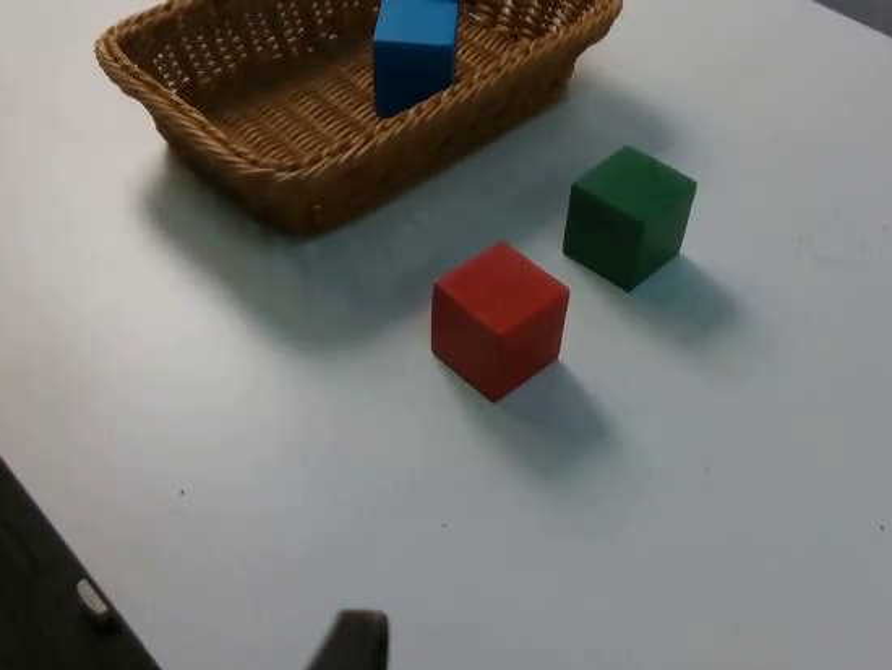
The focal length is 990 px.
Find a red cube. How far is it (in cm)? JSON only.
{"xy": [500, 318], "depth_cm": 47.1}
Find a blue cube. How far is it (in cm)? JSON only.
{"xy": [414, 47], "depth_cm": 59.7}
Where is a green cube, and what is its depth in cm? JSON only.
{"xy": [630, 214], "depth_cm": 52.3}
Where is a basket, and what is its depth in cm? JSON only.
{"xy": [286, 182], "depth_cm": 51.5}
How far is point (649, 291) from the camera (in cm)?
55.7
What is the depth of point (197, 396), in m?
0.500
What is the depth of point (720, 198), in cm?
61.1
